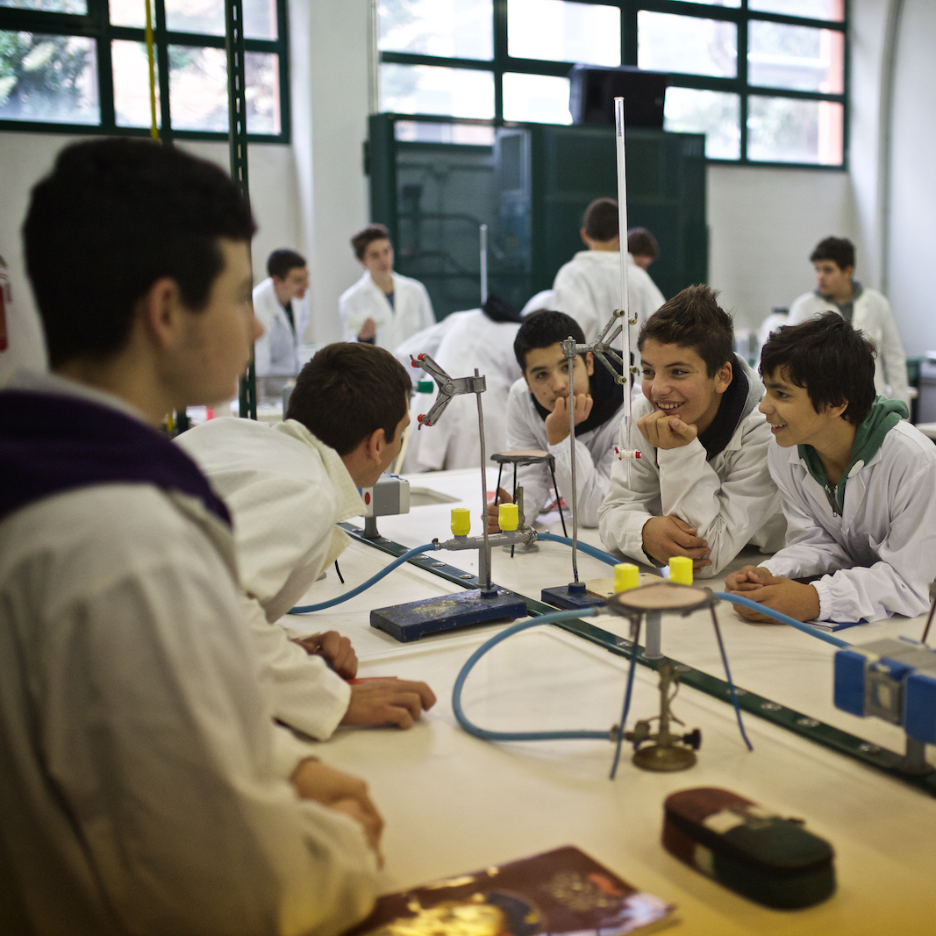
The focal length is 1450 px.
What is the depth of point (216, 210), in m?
1.498
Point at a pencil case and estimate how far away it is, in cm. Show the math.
Location: (748, 848)
Edge pixels: (665, 809), (835, 889)
Size in the image = √((835 − 665)² + (889 − 809)²) = 188 px
Actual size ≈ 21.0 cm
Depth = focal length × actual size ÷ size in the image = 1450 × 21.0 ÷ 188 = 162.0 cm
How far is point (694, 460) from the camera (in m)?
2.886
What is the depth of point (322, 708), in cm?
198.6
